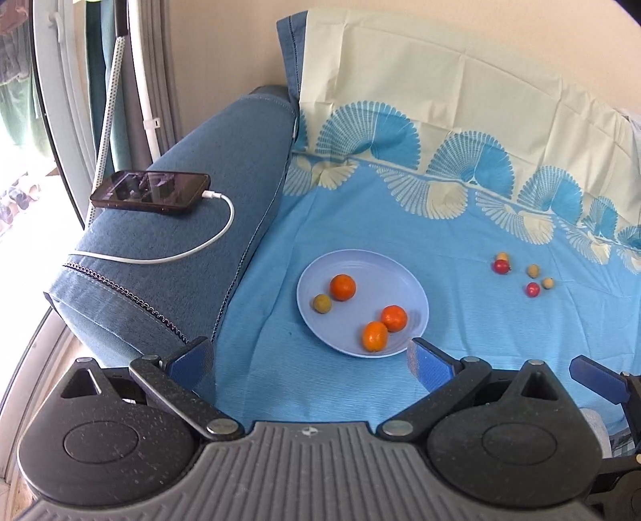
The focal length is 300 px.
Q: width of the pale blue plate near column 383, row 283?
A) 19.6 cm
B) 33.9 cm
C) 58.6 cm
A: A
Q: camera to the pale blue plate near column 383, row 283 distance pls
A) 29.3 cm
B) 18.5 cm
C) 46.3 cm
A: C
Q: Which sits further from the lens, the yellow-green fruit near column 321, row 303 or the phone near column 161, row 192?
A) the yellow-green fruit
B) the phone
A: A
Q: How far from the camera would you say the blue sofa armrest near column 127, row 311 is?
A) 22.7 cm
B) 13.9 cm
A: A
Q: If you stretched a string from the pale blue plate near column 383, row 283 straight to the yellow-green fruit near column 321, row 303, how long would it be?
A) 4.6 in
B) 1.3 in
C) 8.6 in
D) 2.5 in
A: A
